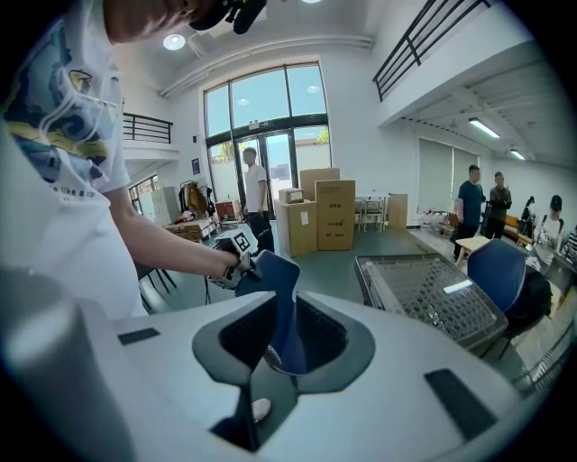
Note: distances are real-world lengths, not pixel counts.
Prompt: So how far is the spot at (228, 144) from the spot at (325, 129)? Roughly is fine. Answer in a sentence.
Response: The actual distance between the spot at (228, 144) and the spot at (325, 129) is close to 3.0 m.

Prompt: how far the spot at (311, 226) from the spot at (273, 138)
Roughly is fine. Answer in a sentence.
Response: distance from the spot at (311, 226) to the spot at (273, 138) is roughly 3.0 m

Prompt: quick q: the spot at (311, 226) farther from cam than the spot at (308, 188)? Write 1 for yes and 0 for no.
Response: 0

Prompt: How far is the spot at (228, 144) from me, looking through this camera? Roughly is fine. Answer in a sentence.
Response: The image puts the spot at (228, 144) at a depth of 3.7 m.

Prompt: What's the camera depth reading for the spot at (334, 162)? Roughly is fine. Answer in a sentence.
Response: Along the camera's viewing axis, the spot at (334, 162) is 3.2 m out.

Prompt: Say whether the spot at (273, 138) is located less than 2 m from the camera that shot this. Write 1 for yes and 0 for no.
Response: 0

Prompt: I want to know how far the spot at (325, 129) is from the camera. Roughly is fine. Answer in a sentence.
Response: The distance from the camera to the spot at (325, 129) is 3.2 m.

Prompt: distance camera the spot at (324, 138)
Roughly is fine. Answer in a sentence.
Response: The depth at the spot at (324, 138) is 3.3 m.

